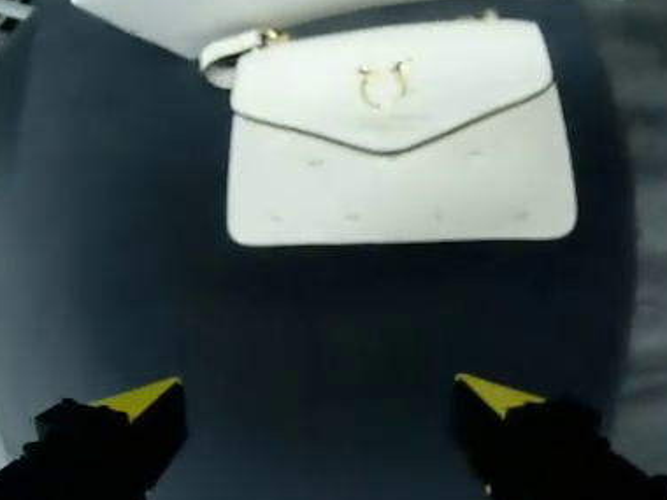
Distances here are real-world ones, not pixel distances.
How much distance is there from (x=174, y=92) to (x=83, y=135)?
150 mm

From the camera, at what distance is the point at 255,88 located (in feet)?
0.704

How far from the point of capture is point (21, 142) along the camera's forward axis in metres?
0.398

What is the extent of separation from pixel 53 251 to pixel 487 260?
484mm

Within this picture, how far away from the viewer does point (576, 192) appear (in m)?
0.215

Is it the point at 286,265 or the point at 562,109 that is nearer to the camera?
the point at 562,109

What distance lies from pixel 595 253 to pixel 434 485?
22.4 centimetres

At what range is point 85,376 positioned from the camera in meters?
0.385

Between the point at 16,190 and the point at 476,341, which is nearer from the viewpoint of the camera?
the point at 476,341

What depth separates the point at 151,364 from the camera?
34.0 centimetres

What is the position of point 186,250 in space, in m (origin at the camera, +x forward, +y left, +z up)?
(0.310, 0.128, 0.000)

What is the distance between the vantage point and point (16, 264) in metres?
0.423

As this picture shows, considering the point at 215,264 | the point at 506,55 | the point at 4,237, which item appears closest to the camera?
the point at 506,55

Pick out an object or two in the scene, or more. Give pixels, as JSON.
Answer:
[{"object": "bag", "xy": [390, 148]}]

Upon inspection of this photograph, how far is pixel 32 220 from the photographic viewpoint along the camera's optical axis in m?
0.395

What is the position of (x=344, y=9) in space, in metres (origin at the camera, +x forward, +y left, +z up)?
(0.244, -0.011, 0.184)

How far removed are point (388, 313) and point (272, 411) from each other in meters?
0.137

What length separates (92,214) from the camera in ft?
1.145
